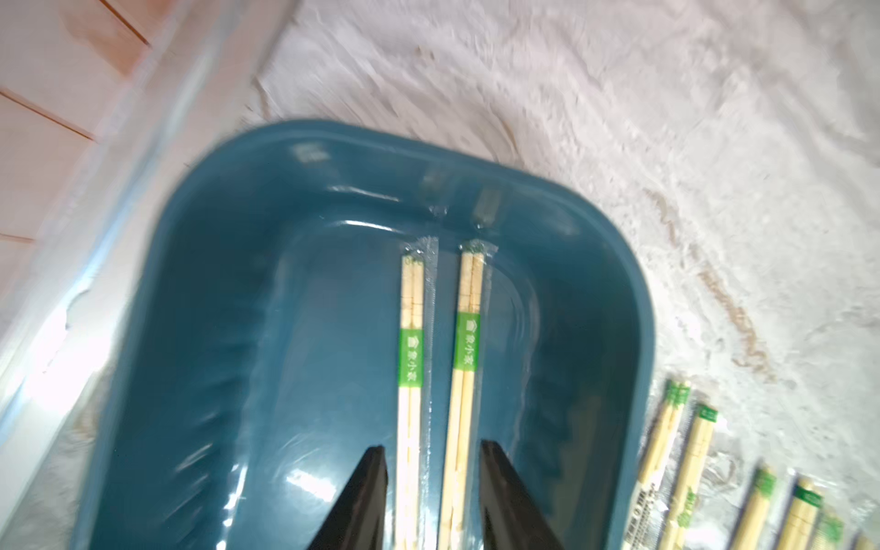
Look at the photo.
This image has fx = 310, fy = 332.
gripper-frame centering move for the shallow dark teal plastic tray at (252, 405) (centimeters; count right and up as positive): -9, -3
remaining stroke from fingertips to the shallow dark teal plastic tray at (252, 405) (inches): 2
